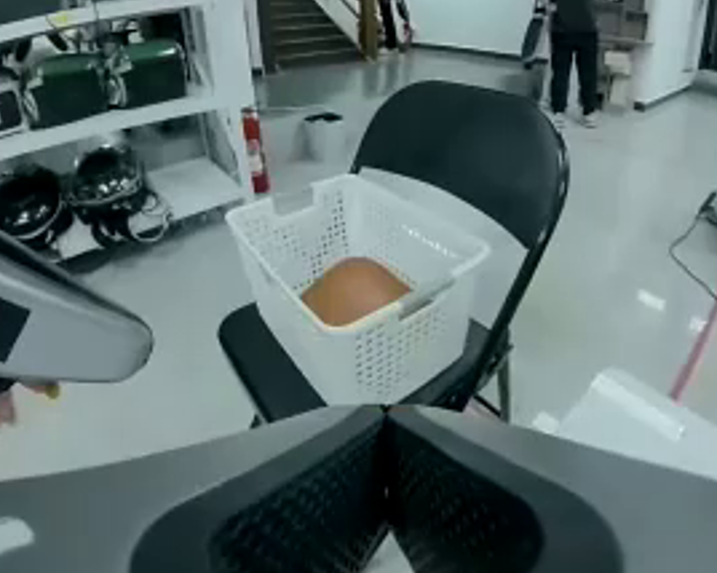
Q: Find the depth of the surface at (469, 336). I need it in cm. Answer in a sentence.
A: The surface at (469, 336) sits about 68.3 cm away.
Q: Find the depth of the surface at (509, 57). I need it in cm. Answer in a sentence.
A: The surface at (509, 57) sits about 406.1 cm away.
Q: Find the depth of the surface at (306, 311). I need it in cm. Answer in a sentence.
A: The surface at (306, 311) sits about 44.1 cm away.
